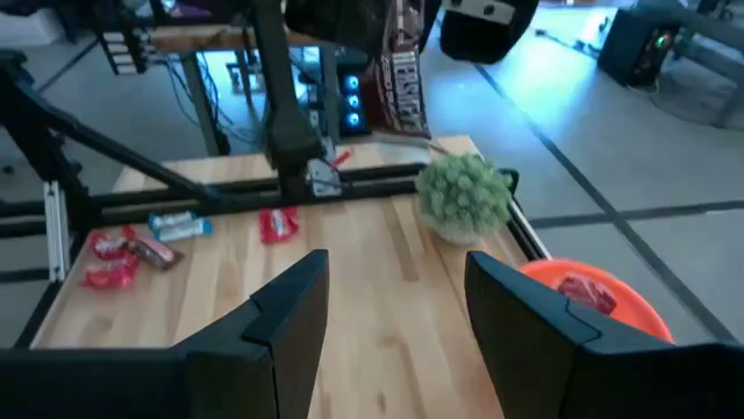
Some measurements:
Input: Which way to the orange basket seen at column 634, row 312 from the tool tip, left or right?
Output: right
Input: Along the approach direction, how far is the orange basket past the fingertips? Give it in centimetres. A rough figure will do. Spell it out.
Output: twenty-four centimetres
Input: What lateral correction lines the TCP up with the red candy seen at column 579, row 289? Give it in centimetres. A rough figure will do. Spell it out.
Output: right by twenty-three centimetres
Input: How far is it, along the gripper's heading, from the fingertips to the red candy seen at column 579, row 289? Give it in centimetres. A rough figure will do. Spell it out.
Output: twenty-eight centimetres
